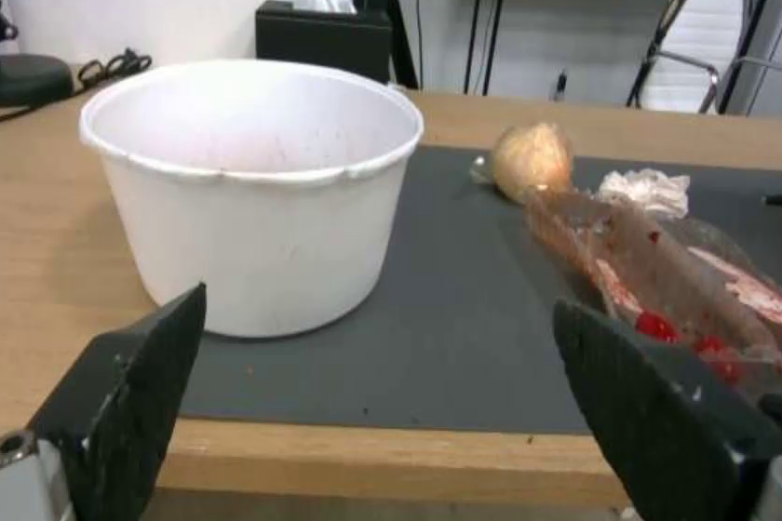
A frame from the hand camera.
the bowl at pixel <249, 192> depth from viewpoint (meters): 0.241
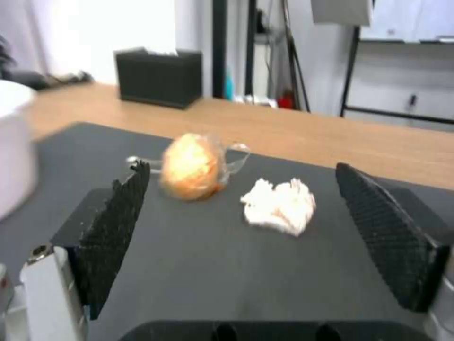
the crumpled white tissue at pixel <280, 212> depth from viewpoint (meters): 0.266
